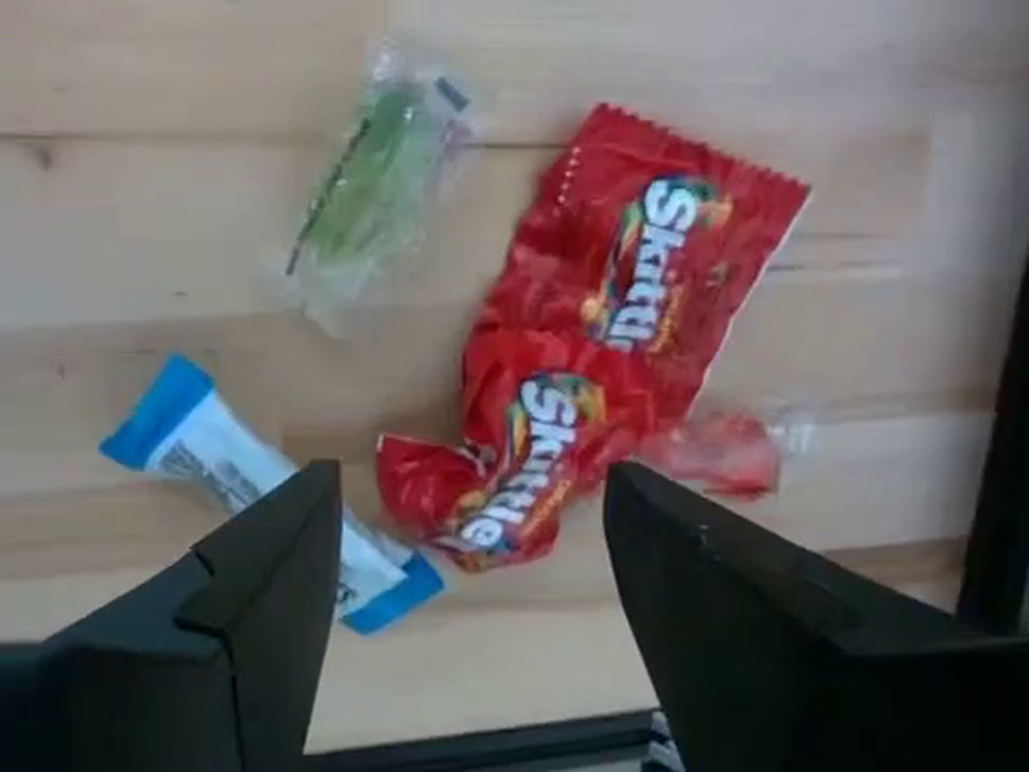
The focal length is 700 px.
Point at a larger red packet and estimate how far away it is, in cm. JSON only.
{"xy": [654, 224], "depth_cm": 17.3}
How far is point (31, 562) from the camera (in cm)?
18.9
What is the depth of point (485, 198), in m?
0.17
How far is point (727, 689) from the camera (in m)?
0.07
